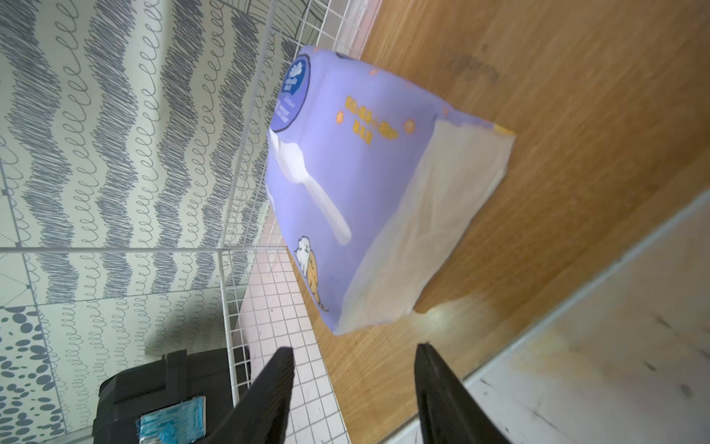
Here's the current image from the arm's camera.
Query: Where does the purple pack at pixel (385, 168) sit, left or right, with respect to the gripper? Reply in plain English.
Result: Measured against the claw, the purple pack at pixel (385, 168) lies right.
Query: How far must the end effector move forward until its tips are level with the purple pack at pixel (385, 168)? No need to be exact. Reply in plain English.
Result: The purple pack at pixel (385, 168) lies ahead of the gripper tips, along the gripper axis, by 2 centimetres.
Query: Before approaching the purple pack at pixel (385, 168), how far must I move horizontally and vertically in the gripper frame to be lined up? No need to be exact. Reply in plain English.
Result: In the gripper's own frame, pointing the fingers straight at the purple pack at pixel (385, 168) calls for a shift of 1 centimetre to the right and 6 centimetres up.
